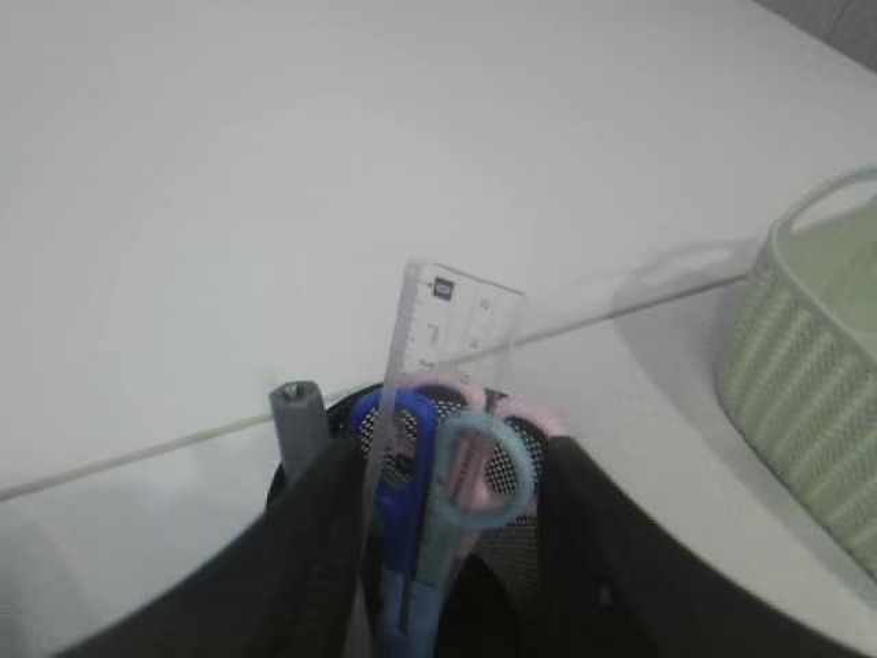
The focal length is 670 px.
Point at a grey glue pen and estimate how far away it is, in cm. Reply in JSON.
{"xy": [298, 420], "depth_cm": 15.0}
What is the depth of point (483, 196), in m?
0.42
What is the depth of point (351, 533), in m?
0.11
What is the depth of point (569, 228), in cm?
41.1
